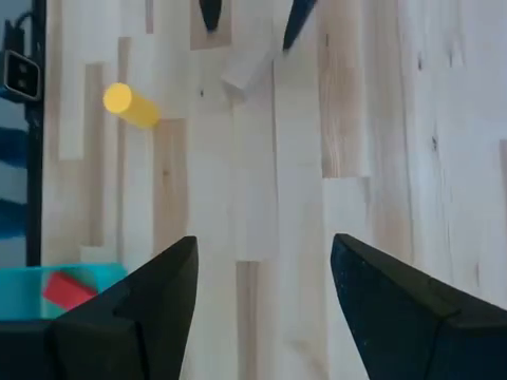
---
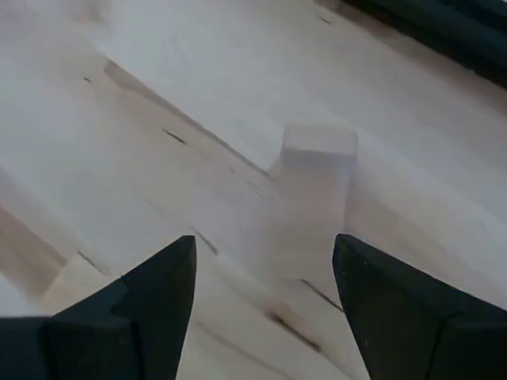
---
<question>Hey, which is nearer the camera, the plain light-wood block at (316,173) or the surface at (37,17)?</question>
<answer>The plain light-wood block at (316,173).</answer>
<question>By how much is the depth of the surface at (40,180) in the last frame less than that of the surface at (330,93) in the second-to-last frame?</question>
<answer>16.1 centimeters.</answer>
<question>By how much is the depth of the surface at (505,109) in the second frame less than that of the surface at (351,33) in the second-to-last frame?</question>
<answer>18.5 centimeters.</answer>
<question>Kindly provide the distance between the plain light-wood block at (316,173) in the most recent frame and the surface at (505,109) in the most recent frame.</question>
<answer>8.9 centimeters.</answer>
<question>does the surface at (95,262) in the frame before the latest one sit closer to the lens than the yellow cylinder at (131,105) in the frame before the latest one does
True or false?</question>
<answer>False.</answer>
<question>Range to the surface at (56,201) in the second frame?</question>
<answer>18.1 centimeters.</answer>
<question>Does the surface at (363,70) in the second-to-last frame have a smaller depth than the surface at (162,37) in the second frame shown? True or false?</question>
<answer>False.</answer>
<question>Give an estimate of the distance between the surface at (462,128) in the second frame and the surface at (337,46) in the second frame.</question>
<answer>7.1 centimeters.</answer>
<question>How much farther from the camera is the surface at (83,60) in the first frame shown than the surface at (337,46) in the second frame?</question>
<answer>21.5 centimeters.</answer>
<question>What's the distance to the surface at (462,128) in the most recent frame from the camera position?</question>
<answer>16.3 centimeters.</answer>
